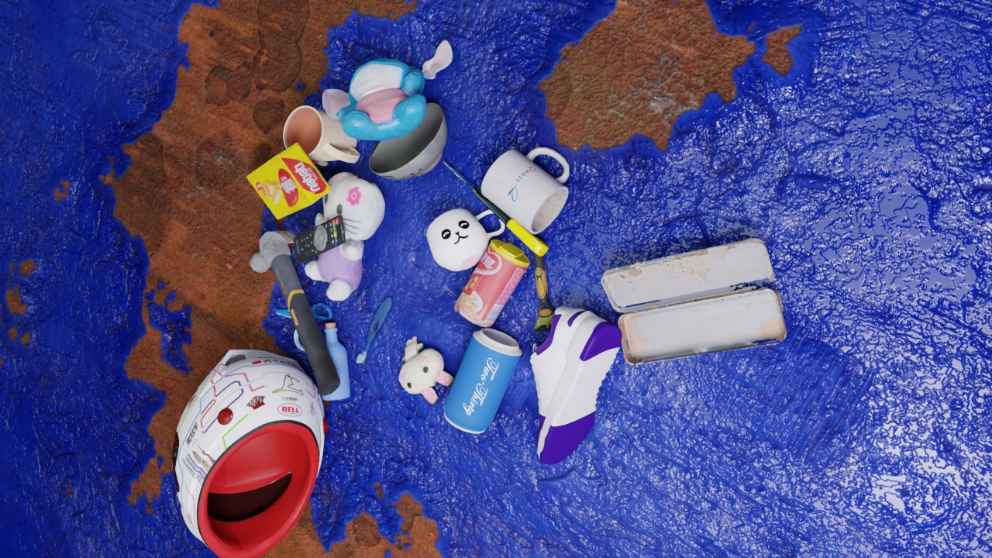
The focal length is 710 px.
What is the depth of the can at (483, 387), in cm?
108.0
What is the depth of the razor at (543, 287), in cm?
106.5
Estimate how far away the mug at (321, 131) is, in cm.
118.1
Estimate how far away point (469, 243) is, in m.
1.050
